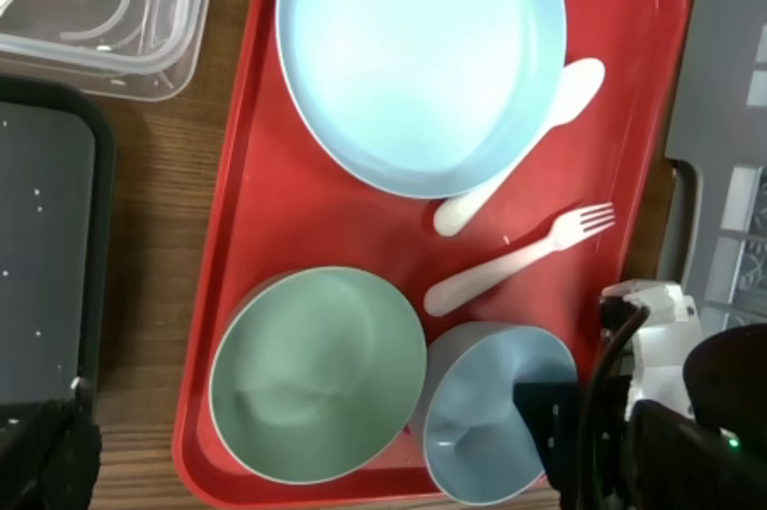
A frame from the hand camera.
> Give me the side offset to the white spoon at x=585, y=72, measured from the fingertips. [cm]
Close to 14.6 cm to the right.
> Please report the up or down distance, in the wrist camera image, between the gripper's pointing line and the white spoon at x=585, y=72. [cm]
About 1.0 cm up.
